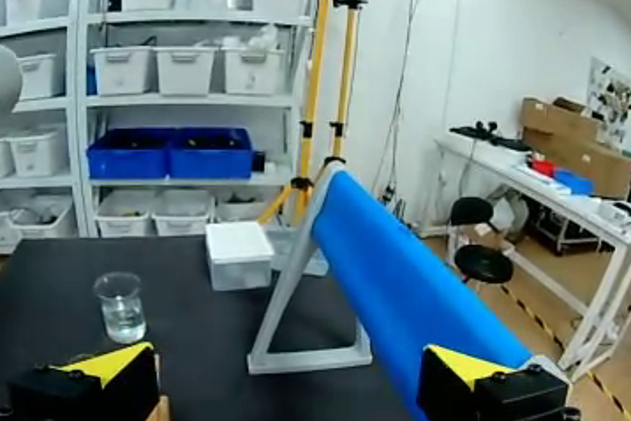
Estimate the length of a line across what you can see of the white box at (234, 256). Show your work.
Actual size ≈ 10.3 cm
Edge pixels: (208, 256), (272, 256)
Size in pixels = 272 - 208 = 64 px
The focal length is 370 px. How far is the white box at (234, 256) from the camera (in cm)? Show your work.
Depth = focal length × actual size / size in pixels = 370 × 10.3 / 64 = 59.5 cm
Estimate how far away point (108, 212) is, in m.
1.913
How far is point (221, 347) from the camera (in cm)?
48.2
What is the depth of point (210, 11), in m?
1.537
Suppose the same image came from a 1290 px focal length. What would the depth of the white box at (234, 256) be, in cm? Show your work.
Depth = focal length × actual size / size in pixels = 1290 × 10.3 / 64 = 207.6 cm
